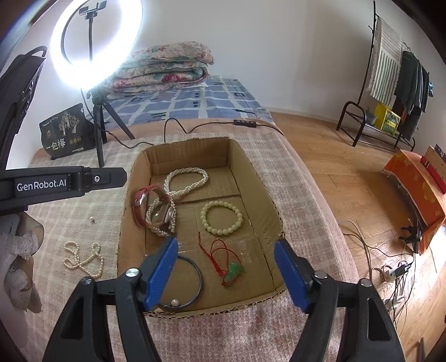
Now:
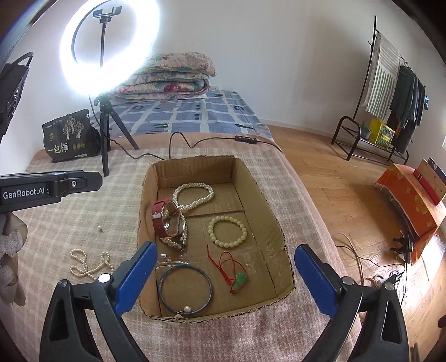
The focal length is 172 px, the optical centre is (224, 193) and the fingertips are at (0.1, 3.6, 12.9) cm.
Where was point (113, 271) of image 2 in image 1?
[105, 262]
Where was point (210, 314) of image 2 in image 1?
[199, 309]
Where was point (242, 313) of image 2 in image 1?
[236, 308]
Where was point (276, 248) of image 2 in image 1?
[273, 235]
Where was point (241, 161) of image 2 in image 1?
[236, 142]
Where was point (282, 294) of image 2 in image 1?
[281, 287]
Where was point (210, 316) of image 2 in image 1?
[199, 310]
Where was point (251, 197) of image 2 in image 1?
[248, 180]
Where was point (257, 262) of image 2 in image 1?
[254, 251]
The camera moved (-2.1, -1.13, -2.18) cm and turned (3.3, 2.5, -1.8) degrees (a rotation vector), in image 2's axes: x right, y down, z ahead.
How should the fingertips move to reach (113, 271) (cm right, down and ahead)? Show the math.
Match in image 1: (105, 262)
Lens distortion: too large to triangulate
Depth by eye ≈ 19.3 cm
Right of the camera ≈ -16.1 cm
Down from the camera ≈ 11.3 cm
From the fingertips = (right, down, depth) - fingertips = (-16.1, 11.3, 19.3) - (0.1, 3.6, 12.9) = (-16.2, 7.7, 6.4) cm
Between the fingers? no
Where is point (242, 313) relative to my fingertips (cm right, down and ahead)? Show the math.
Match in image 1: (236, 308)
Lens distortion: too large to triangulate
Depth by eye ≈ 13.1 cm
Right of the camera ≈ 1.7 cm
Down from the camera ≈ 11.2 cm
From the fingertips = (right, down, depth) - fingertips = (1.7, 11.2, 13.1) - (0.1, 3.6, 12.9) = (1.6, 7.6, 0.2) cm
Between the fingers? no
